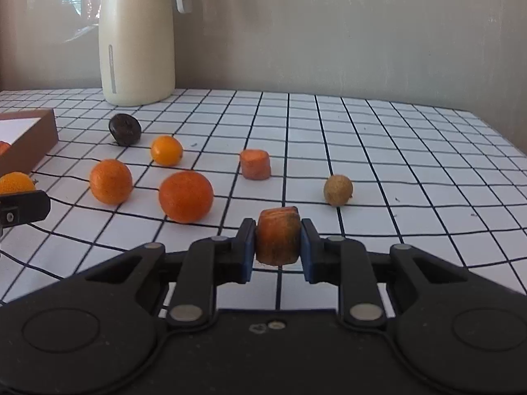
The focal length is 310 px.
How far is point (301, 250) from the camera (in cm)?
11.8
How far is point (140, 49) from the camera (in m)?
0.424
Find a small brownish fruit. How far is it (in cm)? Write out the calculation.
Position in the image: (337, 189)
Edges: (338, 174), (338, 207)
Size in pixels = 207 - 174 = 33 px
Real size ≈ 2.8 cm
Depth = focal length · real size / size in pixels = 310 · 2.8 / 33 = 26.3 cm
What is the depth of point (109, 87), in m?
0.443
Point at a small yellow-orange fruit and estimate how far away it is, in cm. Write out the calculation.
Position in the image: (166, 150)
Edges: (164, 166), (168, 135)
Size in pixels = √((168 - 164)² + (166 - 135)²) = 31 px
Real size ≈ 3.2 cm
Depth = focal length · real size / size in pixels = 310 · 3.2 / 31 = 32.0 cm
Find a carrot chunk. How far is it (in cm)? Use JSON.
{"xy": [277, 235], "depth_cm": 12.4}
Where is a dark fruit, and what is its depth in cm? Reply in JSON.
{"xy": [124, 130], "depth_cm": 32.9}
